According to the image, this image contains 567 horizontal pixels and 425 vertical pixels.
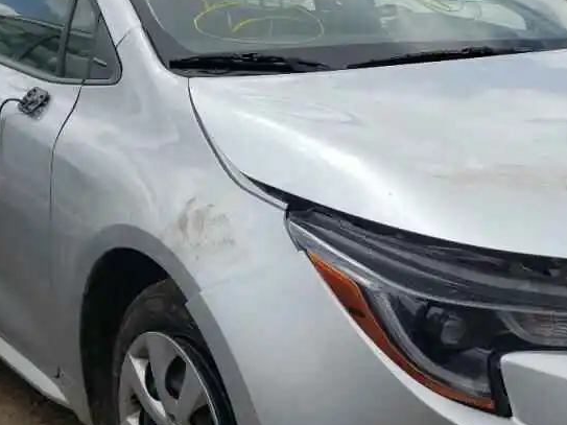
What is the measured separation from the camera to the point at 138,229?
2.29m

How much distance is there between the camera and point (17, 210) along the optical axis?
2.86 metres

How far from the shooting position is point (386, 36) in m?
2.77

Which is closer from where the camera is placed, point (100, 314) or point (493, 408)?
point (493, 408)

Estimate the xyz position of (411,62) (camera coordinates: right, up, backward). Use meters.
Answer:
(0.32, 0.37, -2.63)

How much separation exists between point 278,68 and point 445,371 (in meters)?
1.03

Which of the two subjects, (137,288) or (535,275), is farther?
(137,288)

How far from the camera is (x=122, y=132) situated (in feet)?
8.05

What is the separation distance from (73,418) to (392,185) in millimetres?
1819

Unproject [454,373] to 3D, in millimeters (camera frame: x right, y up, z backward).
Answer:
(274, -259, -1705)

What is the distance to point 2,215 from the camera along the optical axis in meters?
2.95

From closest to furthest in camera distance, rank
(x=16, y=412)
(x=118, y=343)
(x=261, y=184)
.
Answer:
1. (x=261, y=184)
2. (x=118, y=343)
3. (x=16, y=412)

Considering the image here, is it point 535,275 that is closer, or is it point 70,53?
point 535,275

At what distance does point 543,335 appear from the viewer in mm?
1690

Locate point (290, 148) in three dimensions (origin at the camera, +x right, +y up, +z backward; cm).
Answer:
(2, 12, -206)

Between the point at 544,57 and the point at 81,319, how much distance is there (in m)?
1.35

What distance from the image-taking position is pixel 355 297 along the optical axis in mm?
1798

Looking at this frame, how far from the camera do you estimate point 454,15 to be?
119 inches

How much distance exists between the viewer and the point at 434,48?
2753 millimetres

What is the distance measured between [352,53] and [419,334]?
1.07 meters

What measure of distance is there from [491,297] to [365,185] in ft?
1.05

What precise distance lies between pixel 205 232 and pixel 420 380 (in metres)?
0.59

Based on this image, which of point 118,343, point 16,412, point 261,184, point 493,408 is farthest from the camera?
point 16,412
